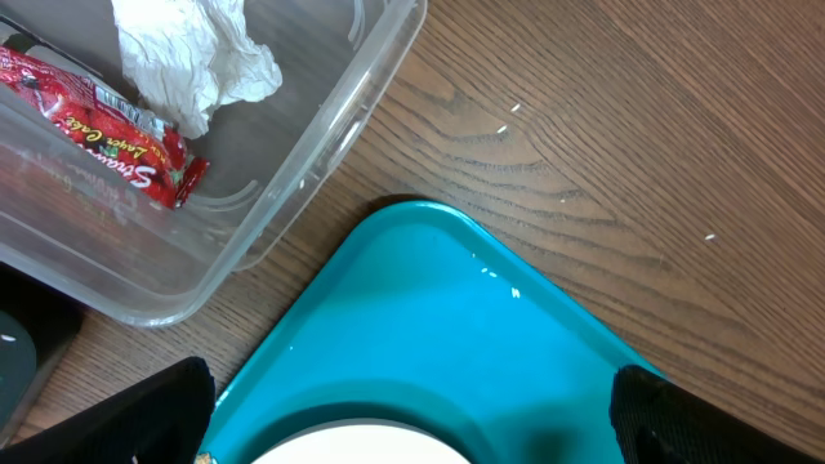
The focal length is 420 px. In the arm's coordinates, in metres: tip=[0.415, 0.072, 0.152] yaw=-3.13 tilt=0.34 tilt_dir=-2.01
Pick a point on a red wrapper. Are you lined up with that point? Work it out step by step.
Red wrapper: pixel (130, 139)
Where the gripper would land: (371, 252)
Gap right in the picture ≈ -0.113 m
Gap up in the picture ≈ 0.060 m
Picture right, in the arm's axes = (cos(yaw), sin(yaw)) = (cos(-3.13), sin(-3.13)) = (-1.000, -0.012)
Picture up, in the arm's axes = (-sin(yaw), cos(yaw)) = (0.012, -1.000)
Move = gap right × picture right + gap up × picture up = -0.113 × (-1.000, -0.012) + 0.060 × (0.012, -1.000) = (0.114, -0.059) m
New position = tip + move = (0.415, 0.072) + (0.114, -0.059) = (0.529, 0.013) m
Length of the move = √(0.114² + (-0.059)²) = 0.128 m
Lined up (within 0.02 m)? 0.128 ≥ 0.02, so no
